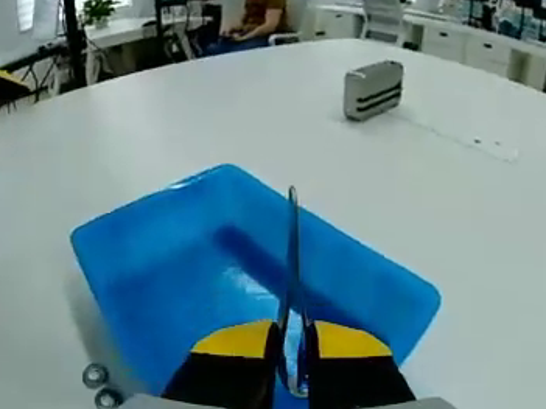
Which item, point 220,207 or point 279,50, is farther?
point 279,50

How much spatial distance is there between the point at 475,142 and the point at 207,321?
384 millimetres

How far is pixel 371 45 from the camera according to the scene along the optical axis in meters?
0.921

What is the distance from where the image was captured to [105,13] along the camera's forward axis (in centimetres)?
227.4

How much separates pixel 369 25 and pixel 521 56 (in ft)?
4.498

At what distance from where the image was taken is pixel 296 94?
1.681ft

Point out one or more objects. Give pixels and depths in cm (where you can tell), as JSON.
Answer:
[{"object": "container", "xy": [178, 255], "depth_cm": 22.0}, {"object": "tweezers", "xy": [293, 249]}]

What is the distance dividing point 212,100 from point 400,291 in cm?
43.4

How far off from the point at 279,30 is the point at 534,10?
4.038 metres

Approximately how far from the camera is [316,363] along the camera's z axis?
0.261ft

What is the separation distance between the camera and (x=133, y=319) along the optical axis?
0.178 m

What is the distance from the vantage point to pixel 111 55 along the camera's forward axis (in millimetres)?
2153

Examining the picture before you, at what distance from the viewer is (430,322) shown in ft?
0.399

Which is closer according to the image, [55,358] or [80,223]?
[55,358]

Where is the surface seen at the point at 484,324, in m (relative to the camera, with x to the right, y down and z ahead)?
(0.131, 0.081, 0.168)

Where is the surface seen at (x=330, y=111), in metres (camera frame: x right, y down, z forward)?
(0.081, -0.131, 0.447)

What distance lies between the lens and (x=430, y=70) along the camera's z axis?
0.678m

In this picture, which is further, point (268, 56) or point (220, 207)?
point (268, 56)
